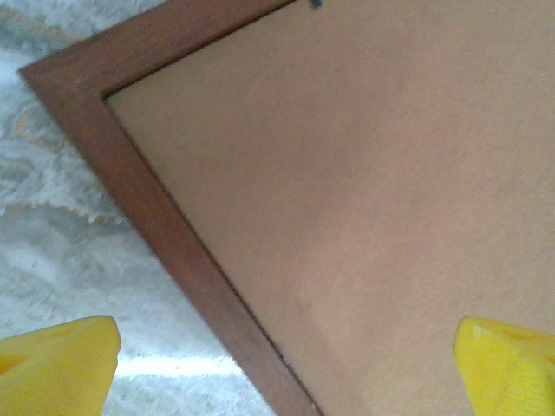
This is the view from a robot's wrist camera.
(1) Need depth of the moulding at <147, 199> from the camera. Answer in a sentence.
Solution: By my estimate, the moulding at <147, 199> is 125 mm from the camera.
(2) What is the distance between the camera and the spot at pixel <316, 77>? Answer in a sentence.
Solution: In camera coordinates, the spot at pixel <316, 77> has a depth of 148 mm.
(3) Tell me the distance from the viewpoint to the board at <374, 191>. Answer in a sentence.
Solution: The range from the camera to the board at <374, 191> is 167 mm.
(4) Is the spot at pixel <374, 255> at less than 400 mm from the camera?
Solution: Yes.
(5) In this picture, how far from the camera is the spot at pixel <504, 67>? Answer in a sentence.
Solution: By my estimate, the spot at pixel <504, 67> is 192 mm from the camera.
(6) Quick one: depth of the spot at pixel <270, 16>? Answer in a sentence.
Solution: The range from the camera to the spot at pixel <270, 16> is 138 mm.
